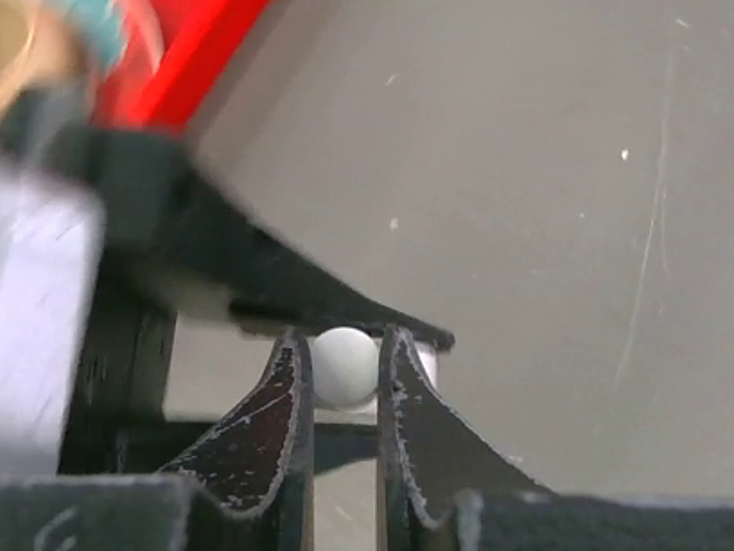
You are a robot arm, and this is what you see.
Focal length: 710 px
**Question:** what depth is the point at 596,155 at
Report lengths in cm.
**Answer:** around 46.7 centimeters

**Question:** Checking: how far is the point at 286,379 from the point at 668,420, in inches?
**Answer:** around 14.8 inches

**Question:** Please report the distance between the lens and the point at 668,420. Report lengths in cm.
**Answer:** around 42.7 centimeters

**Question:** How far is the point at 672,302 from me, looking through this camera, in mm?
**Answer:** around 441 millimeters

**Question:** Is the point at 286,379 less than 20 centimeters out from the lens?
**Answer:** yes

